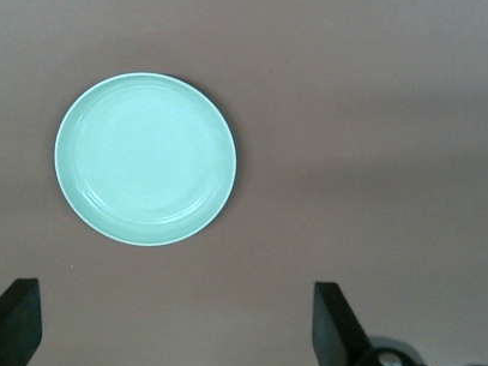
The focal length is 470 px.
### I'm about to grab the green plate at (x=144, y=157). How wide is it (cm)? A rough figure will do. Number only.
20

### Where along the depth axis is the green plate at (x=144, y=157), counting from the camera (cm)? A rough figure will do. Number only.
53

